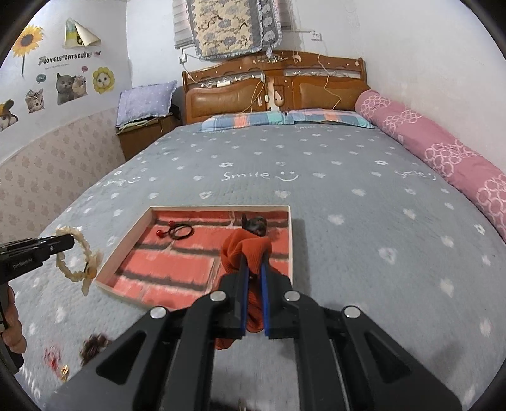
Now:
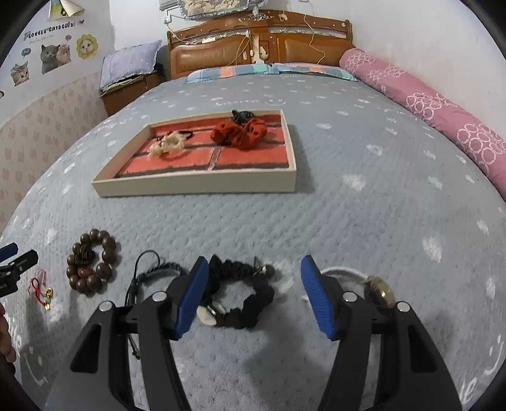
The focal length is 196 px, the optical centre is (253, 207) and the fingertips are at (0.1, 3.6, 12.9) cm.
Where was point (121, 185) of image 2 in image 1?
[120, 293]
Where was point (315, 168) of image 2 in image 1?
[317, 295]
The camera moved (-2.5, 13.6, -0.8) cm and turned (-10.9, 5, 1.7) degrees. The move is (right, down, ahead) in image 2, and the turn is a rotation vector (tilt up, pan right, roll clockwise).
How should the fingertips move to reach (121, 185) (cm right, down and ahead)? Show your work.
Match in image 1: (120, 293)
Lens distortion: too large to triangulate
Depth by eye ≈ 24.6 cm
Right of the camera ≈ -20.1 cm
Down from the camera ≈ -3.3 cm
From the fingertips = (right, down, depth) - fingertips = (-20.1, -3.3, 24.6) - (0.1, 3.6, 12.9) = (-20.2, -6.9, 11.7) cm
Between the fingers? no
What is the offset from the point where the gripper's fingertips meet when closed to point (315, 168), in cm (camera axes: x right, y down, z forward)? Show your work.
Match in image 1: (317, 295)
Lens distortion: too large to triangulate
Depth by eye ≈ 28.4 cm
Right of the camera ≈ 9.5 cm
Down from the camera ≈ -6.1 cm
From the fingertips = (right, down, depth) - fingertips = (9.5, -6.1, 28.4) - (0.1, 3.6, 12.9) = (9.4, -9.7, 15.5) cm
Between the fingers? no
